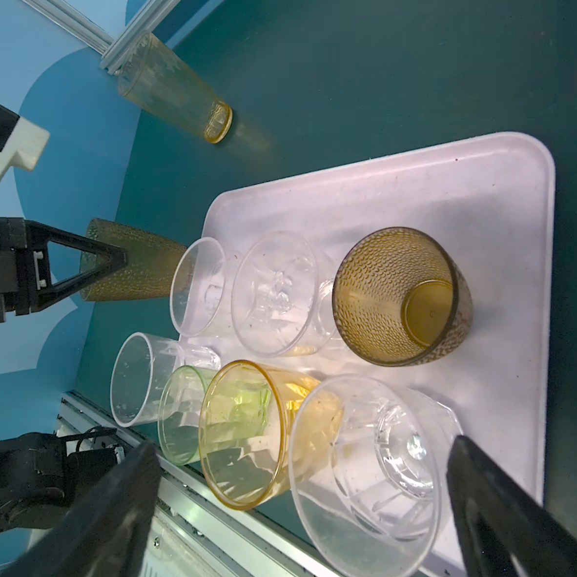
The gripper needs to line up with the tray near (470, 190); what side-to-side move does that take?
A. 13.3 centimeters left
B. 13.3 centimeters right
B.
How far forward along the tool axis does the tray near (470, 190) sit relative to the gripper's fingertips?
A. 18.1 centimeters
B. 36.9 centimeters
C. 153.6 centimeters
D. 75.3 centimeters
A.
